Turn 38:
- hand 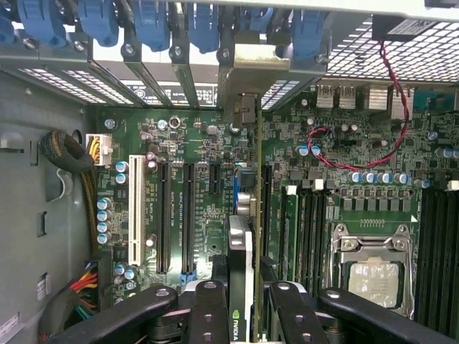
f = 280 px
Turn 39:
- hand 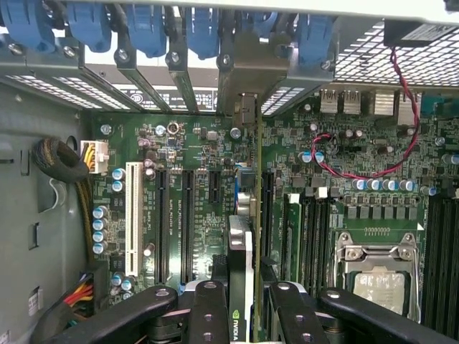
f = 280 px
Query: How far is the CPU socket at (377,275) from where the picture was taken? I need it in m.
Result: About 0.230 metres
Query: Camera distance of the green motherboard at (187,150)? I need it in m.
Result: About 0.222 metres
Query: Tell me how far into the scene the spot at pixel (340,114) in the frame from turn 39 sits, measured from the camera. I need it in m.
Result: About 0.224 metres
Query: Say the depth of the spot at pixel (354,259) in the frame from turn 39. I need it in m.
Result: About 0.229 metres
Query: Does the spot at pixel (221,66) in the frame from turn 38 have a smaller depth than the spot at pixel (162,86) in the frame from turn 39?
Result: Yes
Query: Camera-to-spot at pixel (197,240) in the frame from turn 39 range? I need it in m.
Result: About 0.226 metres
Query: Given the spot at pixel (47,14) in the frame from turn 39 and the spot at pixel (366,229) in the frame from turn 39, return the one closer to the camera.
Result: The spot at pixel (47,14) in the frame from turn 39
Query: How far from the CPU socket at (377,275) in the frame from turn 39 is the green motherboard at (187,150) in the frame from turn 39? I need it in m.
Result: About 0.185 metres
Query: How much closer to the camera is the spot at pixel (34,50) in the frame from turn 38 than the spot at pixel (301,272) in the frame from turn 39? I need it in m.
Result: 0.114 metres
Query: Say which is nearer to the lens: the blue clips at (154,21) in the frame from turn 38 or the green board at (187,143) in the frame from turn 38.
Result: The blue clips
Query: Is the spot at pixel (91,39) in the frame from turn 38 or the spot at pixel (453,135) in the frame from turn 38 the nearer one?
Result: The spot at pixel (91,39) in the frame from turn 38
